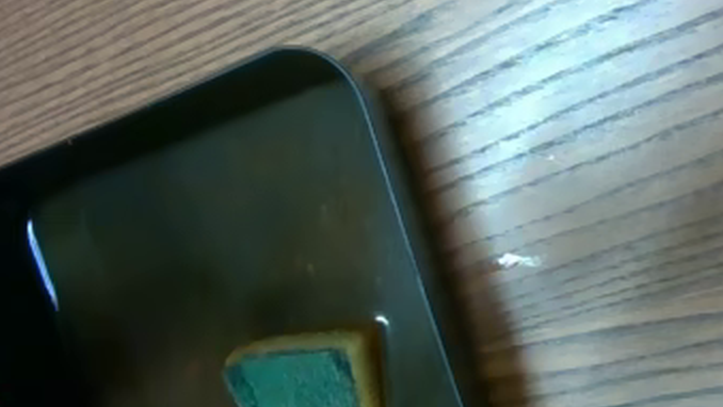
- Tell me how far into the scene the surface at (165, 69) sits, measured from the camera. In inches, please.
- About 11.0 in.
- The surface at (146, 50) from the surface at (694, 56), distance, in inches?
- About 8.0 in.
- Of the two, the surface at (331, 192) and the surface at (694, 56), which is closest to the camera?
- The surface at (694, 56).
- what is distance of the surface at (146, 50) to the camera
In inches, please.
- About 11.1 in.
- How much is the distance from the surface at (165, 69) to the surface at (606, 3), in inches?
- About 6.6 in.
